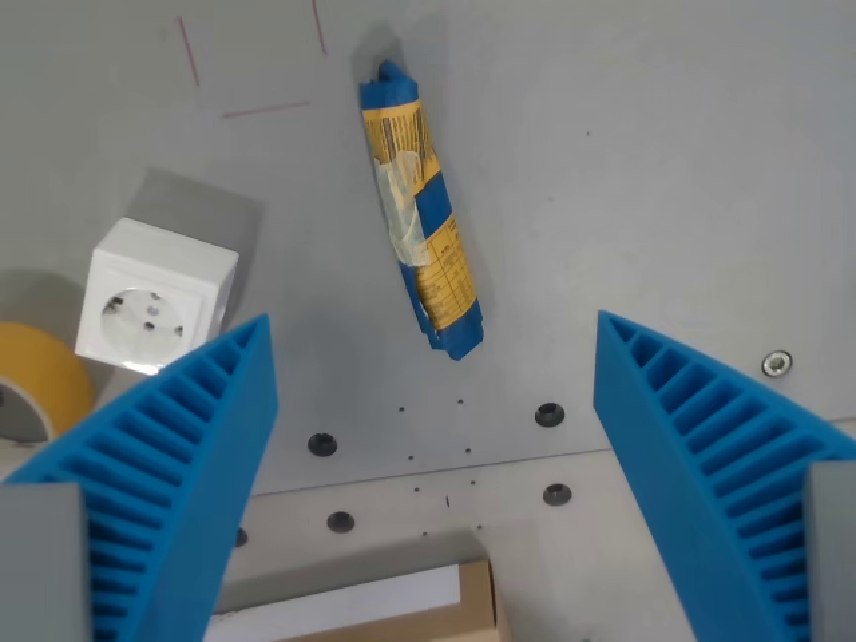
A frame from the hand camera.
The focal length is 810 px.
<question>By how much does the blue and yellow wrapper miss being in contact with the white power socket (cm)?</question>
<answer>9 centimetres</answer>
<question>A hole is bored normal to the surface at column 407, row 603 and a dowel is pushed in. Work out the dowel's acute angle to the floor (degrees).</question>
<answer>3 deg</answer>
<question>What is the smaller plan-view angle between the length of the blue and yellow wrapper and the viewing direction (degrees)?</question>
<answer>15 deg</answer>
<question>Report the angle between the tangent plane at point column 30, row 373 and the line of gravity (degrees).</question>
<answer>1 deg</answer>
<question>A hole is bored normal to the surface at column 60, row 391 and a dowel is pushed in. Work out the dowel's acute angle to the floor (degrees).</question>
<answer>1 deg</answer>
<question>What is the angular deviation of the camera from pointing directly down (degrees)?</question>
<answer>26 deg</answer>
